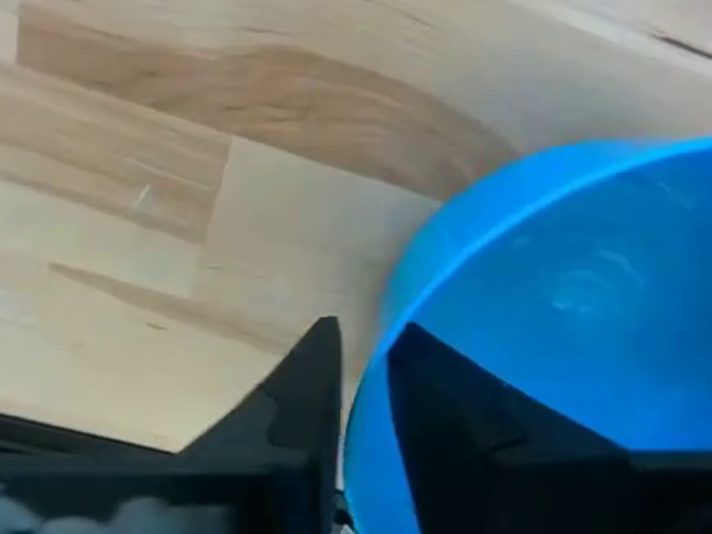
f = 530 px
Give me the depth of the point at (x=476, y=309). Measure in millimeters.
It's about 137 mm away.
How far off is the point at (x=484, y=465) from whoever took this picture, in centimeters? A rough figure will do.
Estimated at 6 cm.
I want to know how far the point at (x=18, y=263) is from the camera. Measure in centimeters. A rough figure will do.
About 13 cm from the camera.
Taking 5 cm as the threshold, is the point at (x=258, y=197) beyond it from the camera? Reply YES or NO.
YES
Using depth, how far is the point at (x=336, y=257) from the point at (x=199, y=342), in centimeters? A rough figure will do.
I get 4 cm.
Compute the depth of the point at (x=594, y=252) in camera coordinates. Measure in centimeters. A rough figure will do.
It's 13 cm away.
